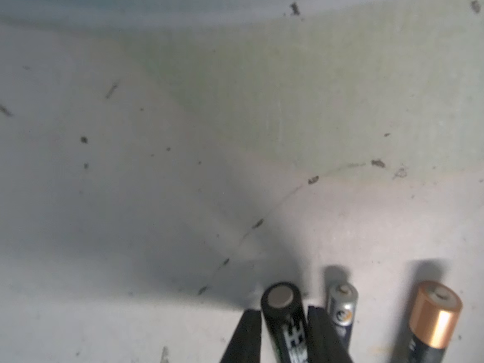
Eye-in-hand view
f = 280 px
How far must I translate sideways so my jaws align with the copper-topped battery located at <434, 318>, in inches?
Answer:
2.1 in right
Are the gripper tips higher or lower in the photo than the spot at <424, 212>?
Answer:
lower
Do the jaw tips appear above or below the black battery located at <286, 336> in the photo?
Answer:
above
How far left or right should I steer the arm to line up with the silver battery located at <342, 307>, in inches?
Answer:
0.8 in right
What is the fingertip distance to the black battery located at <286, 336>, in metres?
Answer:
0.007 m
